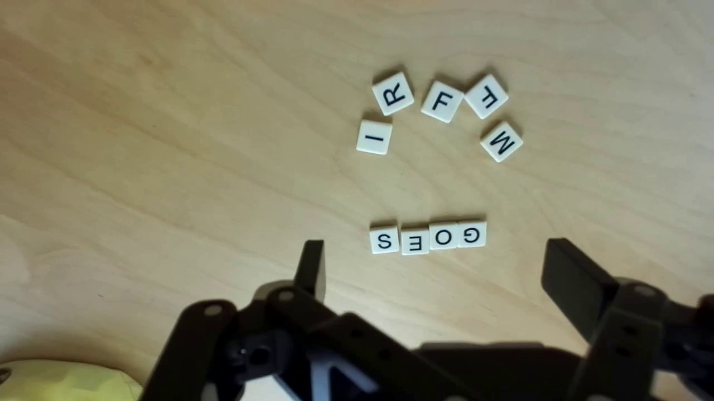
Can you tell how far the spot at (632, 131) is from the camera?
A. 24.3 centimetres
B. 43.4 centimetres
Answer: A
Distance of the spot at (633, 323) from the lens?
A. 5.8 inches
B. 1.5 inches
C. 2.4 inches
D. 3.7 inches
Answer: D
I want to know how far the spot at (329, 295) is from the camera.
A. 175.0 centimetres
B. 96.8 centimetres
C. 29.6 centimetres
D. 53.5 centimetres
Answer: C
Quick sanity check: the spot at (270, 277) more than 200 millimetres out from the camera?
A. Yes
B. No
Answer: A
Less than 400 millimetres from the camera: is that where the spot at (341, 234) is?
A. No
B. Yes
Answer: B
